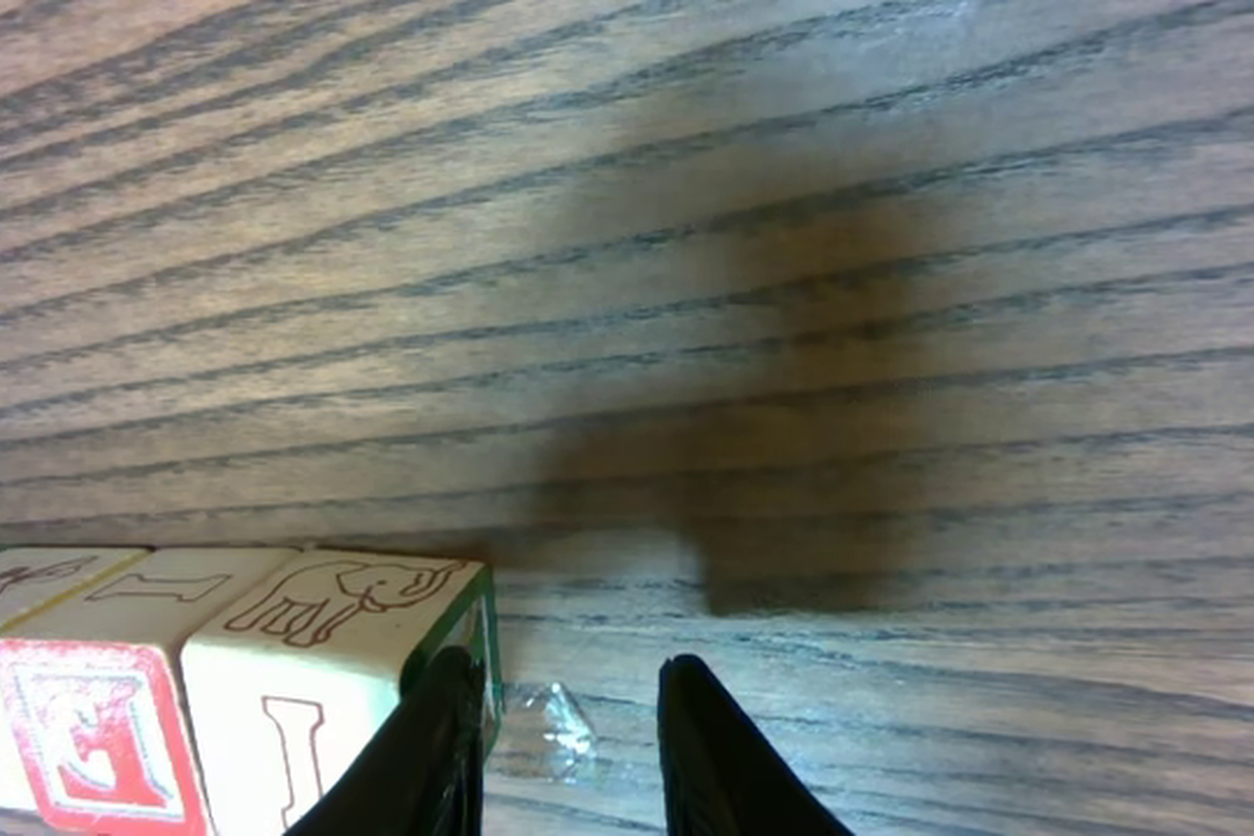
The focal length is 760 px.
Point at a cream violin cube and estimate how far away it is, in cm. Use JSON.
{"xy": [298, 665], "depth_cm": 9.0}
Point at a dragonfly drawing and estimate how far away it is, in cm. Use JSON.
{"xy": [19, 577], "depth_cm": 12.0}
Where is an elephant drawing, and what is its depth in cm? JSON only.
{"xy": [333, 591], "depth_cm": 10.7}
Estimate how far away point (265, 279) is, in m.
0.111
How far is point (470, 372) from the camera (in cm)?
10.7
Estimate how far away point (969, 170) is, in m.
0.086
